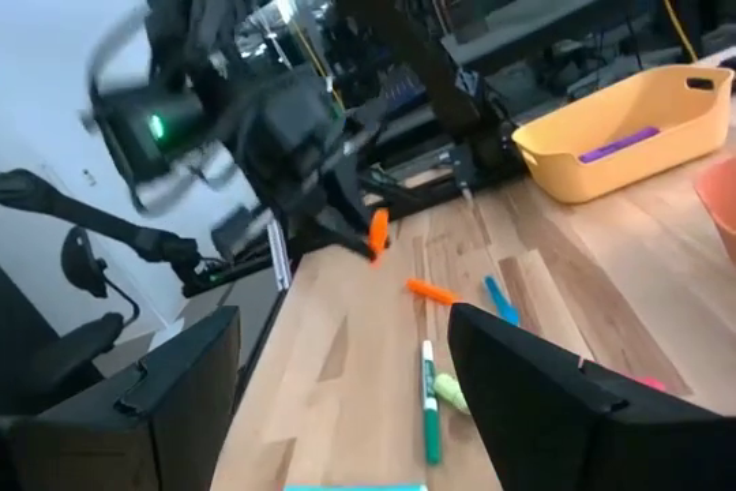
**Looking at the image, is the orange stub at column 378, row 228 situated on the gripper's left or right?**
Right

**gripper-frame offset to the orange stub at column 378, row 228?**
Right 4.3 centimetres, down 5.3 centimetres, forward 23.3 centimetres

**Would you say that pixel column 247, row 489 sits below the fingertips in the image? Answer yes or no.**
Yes

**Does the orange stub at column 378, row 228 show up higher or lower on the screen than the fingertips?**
Higher

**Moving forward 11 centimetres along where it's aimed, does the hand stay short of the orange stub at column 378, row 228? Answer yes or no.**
Yes

